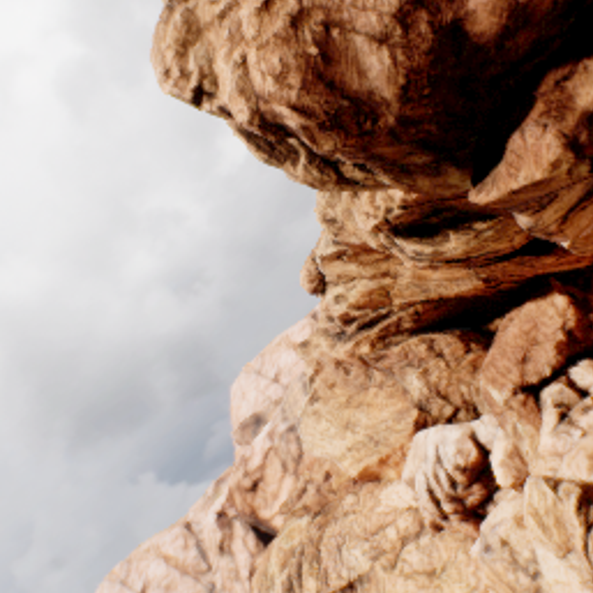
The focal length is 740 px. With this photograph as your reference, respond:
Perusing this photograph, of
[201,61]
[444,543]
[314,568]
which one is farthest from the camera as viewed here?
[314,568]

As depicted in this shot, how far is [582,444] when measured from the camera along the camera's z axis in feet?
155

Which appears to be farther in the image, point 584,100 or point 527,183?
point 527,183

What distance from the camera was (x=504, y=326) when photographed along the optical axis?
59.4 meters

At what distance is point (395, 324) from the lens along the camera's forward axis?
207 feet

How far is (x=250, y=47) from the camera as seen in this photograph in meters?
19.5

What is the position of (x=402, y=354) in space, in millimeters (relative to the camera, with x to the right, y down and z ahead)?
(9434, 4820, 64479)

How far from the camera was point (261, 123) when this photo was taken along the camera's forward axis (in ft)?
67.4

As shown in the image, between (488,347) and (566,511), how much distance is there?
863 inches

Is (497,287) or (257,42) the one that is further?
(497,287)

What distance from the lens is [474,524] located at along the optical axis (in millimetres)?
60960

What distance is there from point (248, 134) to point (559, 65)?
39.0 ft

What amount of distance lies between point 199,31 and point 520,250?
30.8m

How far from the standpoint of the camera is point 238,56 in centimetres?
2046

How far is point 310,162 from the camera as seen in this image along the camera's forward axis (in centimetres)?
2561

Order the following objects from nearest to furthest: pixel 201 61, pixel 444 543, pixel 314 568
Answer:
pixel 201 61, pixel 444 543, pixel 314 568

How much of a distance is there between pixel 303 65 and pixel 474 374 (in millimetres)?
48388

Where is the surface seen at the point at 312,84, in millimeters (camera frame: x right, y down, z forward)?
(466, -5573, 18920)

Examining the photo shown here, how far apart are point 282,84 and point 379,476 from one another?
199ft

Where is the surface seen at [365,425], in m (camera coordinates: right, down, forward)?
(6.99, 12.41, 72.91)

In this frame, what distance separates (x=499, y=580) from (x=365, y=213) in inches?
1126

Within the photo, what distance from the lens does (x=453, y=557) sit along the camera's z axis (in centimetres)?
6366
